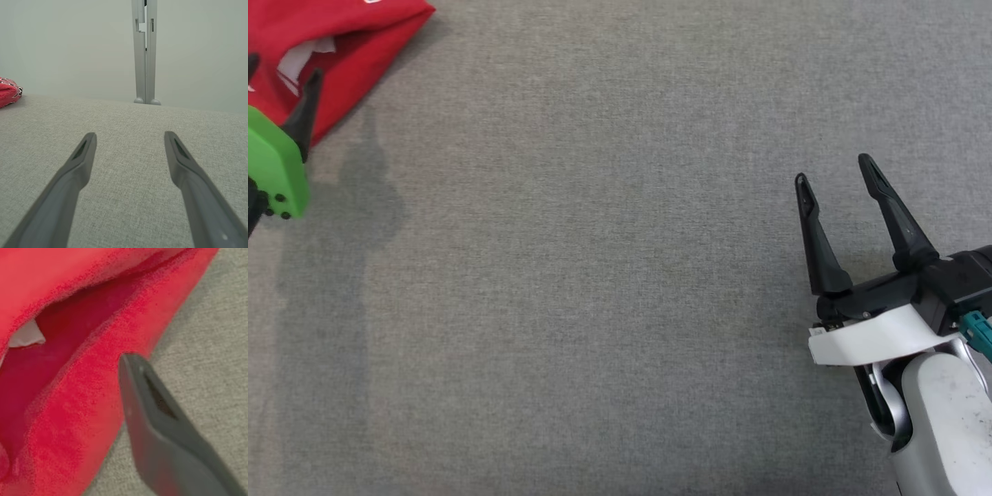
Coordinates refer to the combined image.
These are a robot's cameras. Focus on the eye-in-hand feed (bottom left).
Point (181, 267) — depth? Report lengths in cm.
The camera is 17.4 centimetres from point (181, 267).
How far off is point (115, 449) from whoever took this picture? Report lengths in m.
Somewhere near 0.169 metres.
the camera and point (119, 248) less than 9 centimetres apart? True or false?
false
